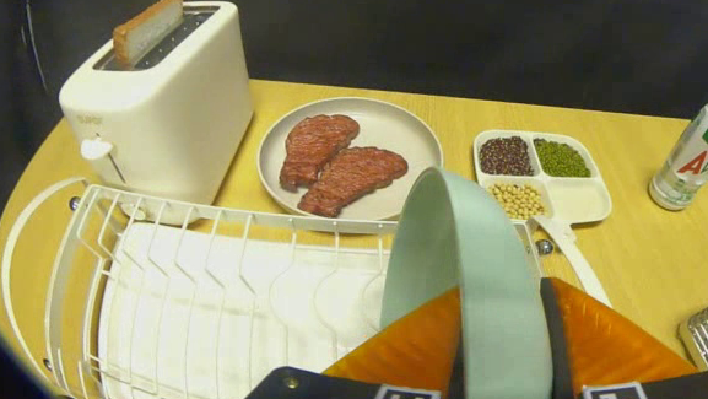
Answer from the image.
distance camera pixel (x=655, y=280)
Report lengths in cm.
Answer:
Roughly 32.6 centimetres.
Camera-to-pixel (x=535, y=14) range? Report lengths in cm.
Answer:
Its depth is about 52.7 centimetres.
In this picture, how far from the camera is pixel (x=301, y=139)? Report lengths in cm.
Answer:
That's 45.5 centimetres.
ok so pixel (x=411, y=64) and pixel (x=244, y=173), which one is further away from the camera in this shot
Answer:
Probably pixel (x=411, y=64).
Determine whether pixel (x=406, y=135) is positioned farther from the camera than pixel (x=600, y=231).
Answer:
Yep.
